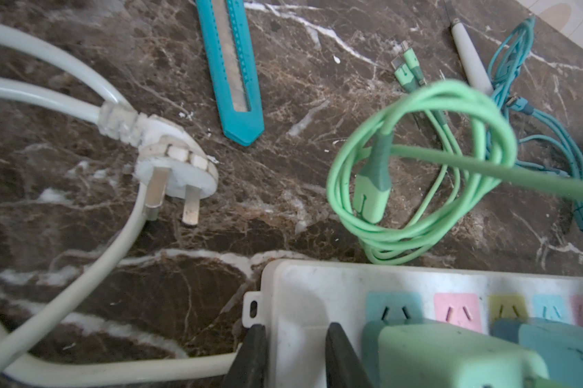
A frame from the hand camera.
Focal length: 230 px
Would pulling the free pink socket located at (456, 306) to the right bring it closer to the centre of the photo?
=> No
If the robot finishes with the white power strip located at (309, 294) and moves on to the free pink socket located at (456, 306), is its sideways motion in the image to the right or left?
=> Right
